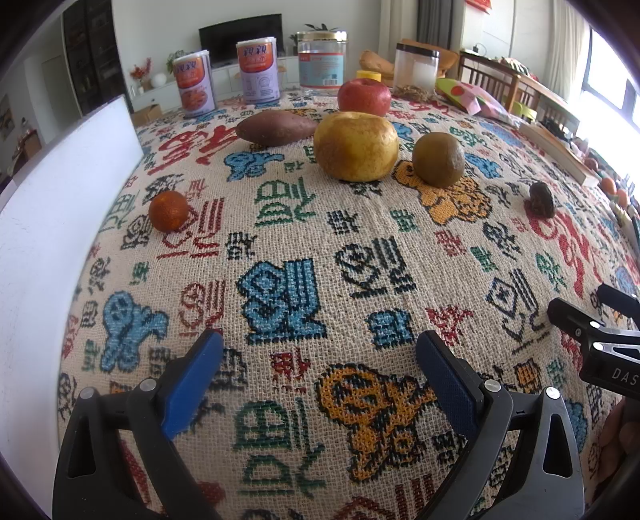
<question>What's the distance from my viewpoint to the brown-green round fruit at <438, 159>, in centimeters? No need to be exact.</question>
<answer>17cm</answer>
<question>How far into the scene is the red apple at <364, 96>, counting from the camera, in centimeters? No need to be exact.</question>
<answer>23cm</answer>
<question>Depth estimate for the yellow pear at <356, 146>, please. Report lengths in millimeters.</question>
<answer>152mm</answer>
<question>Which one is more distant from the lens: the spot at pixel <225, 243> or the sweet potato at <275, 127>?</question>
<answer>the sweet potato at <275, 127></answer>
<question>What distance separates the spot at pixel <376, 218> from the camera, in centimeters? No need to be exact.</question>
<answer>16cm</answer>
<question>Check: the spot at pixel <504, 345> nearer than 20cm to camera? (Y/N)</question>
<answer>Y</answer>
